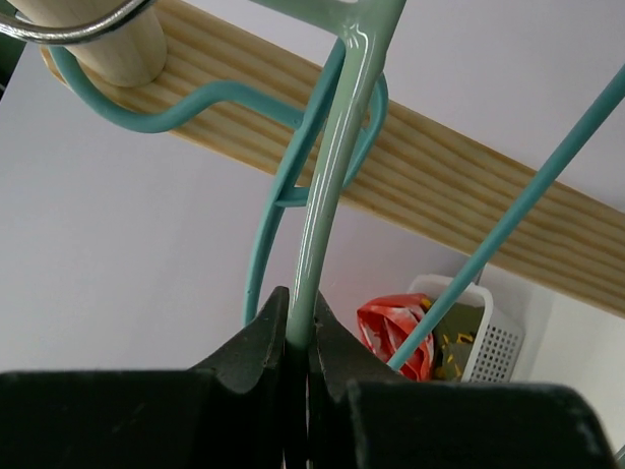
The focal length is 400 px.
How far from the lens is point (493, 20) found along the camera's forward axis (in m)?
0.35

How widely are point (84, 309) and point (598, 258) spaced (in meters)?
0.74

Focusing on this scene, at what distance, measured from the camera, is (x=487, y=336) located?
0.57 metres

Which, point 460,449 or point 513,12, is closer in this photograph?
point 460,449

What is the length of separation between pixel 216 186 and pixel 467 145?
61.8 centimetres

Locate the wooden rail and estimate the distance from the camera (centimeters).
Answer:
[471, 185], 17.3 centimeters

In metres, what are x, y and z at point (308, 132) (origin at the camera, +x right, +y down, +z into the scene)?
(-0.001, -0.034, 0.133)

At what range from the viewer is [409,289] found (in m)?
0.83

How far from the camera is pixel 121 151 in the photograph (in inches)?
27.36

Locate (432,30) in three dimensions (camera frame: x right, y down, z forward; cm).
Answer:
(11.9, -20.2, 39.5)

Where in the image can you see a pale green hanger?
[333,166]

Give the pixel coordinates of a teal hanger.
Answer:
[215,91]

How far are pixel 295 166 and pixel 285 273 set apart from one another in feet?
2.11

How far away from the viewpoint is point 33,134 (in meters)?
0.66

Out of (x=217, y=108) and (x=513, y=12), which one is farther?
(x=513, y=12)

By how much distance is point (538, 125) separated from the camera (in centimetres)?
44.4

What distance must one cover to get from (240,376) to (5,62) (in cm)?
235.4

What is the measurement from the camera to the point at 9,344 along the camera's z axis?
25.99 inches

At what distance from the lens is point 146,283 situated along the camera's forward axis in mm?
711

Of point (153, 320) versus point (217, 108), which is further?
point (153, 320)
